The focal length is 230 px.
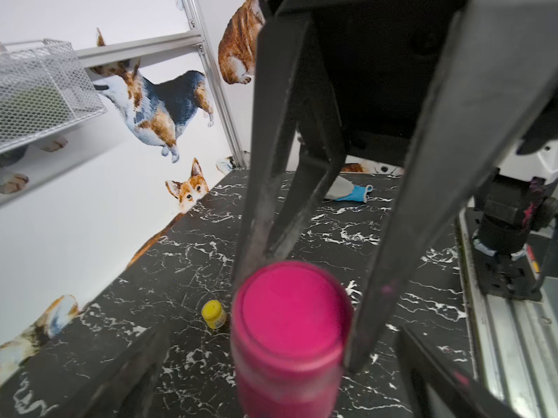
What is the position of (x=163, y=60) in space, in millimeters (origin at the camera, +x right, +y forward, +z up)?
(-332, 672, 401)

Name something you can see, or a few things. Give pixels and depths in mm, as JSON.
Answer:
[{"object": "small yellow jar", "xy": [213, 314], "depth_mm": 400}]

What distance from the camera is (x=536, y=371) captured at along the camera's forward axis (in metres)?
0.284

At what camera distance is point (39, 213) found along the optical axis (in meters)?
0.485

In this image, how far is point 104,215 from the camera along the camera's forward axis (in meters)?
0.583

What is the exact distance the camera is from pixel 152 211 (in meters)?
0.689

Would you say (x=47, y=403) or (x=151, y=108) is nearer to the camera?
(x=47, y=403)

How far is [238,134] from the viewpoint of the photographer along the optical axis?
0.909 m

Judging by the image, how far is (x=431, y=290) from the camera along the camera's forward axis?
38.7cm

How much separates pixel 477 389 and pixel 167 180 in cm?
77.9

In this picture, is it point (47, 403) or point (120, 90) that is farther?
point (120, 90)

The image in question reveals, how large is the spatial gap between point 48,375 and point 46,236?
24.4cm

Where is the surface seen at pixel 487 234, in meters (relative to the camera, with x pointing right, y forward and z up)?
(0.356, 0.390, -0.041)

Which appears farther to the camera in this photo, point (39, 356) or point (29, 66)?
point (39, 356)

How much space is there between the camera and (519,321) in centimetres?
32.6

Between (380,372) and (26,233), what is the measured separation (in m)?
0.669

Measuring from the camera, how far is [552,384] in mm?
272

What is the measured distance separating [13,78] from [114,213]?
304 mm
